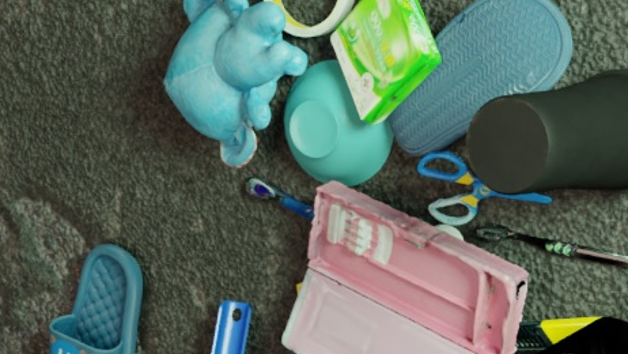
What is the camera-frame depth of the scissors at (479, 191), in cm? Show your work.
Opposite edges: (429, 152), (544, 203)
Real span parallel to the image plane ~ 11.4 cm
Span in pixels = sqrt((544 - 429)**2 + (203 - 152)**2) = 126 px
Focal length ~ 1250 px
Depth = focal length * real span / span in pixels = 1250 * 11.4 / 126 = 113.1 cm
